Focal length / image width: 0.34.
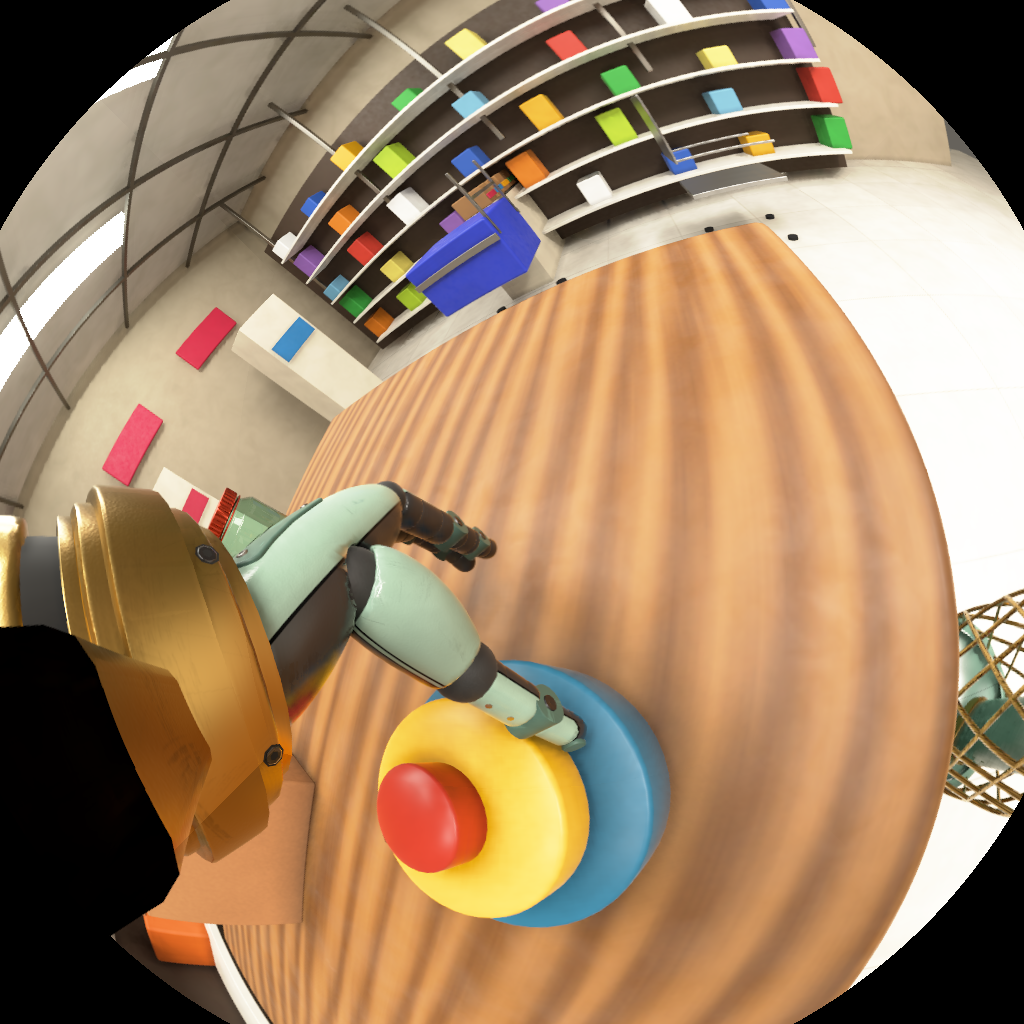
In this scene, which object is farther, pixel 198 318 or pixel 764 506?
pixel 198 318

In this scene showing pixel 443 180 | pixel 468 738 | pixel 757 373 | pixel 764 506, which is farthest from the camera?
pixel 443 180

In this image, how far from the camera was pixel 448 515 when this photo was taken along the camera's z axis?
144mm

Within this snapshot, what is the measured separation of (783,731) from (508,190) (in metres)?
3.602

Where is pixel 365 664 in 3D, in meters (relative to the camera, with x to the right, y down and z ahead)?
(-0.122, 0.127, 0.257)

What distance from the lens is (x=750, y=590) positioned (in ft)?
0.412

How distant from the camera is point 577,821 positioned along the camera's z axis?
0.256 ft

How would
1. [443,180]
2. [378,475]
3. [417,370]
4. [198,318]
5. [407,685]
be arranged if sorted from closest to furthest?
[407,685]
[378,475]
[417,370]
[443,180]
[198,318]

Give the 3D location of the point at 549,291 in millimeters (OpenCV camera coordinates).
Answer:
(46, -272, 374)

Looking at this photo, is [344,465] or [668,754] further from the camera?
[344,465]

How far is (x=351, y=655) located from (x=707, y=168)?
346.9 cm

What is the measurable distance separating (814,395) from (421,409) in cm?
40.0

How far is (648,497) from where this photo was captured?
179 millimetres

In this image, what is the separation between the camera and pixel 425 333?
12.399 ft

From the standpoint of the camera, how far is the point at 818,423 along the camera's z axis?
0.130m

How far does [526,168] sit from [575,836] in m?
3.497

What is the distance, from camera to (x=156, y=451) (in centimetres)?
244.4

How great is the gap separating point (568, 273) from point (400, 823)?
3070 mm

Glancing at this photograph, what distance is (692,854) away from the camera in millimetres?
81

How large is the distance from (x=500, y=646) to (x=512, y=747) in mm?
97

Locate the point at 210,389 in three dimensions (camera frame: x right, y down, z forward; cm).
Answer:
(-364.1, -147.9, 297.0)

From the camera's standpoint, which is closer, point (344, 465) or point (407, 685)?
point (407, 685)

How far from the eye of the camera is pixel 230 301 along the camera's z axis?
302.8 cm
